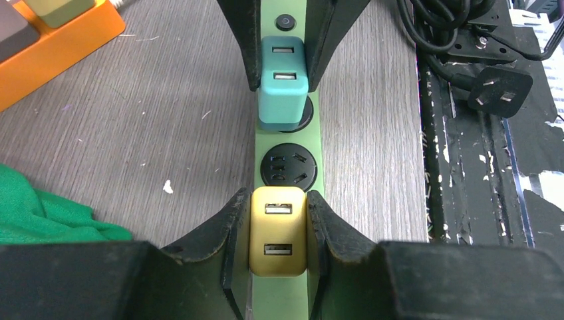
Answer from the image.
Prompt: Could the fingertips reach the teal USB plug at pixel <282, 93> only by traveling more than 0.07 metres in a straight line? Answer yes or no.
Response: no

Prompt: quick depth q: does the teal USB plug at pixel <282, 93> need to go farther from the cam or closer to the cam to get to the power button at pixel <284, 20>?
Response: farther

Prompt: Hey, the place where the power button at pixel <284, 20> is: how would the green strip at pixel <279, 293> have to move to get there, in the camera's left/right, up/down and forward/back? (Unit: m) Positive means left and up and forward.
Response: -0.004, +0.185, +0.067

